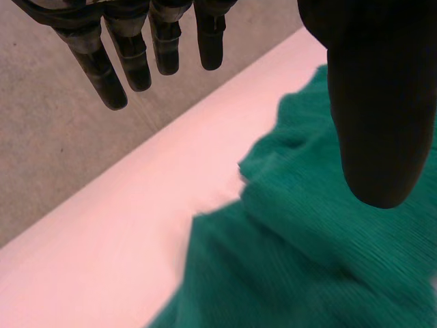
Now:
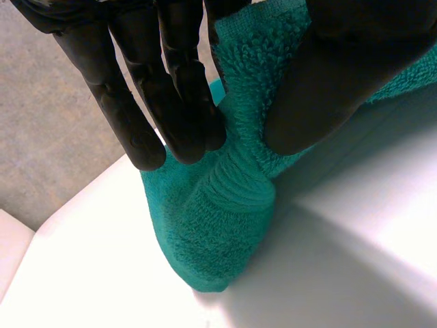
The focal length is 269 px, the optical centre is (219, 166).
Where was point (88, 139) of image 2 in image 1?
[23, 186]
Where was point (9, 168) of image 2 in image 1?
out of view
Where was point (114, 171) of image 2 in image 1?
[51, 222]
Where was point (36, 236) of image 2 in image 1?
out of view
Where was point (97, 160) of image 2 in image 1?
[33, 208]
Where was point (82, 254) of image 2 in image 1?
out of view
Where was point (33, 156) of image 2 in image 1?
out of view
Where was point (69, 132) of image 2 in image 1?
[1, 180]
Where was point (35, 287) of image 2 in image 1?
out of view
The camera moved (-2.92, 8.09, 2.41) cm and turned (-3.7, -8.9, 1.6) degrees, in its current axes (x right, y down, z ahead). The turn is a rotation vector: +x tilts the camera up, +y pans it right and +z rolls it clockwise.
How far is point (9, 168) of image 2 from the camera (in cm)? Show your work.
In image 1: out of view, so can't triangulate
Depth ≈ 59.4 cm
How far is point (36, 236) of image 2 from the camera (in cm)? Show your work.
In image 1: out of view, so can't triangulate
Depth ≈ 59.3 cm
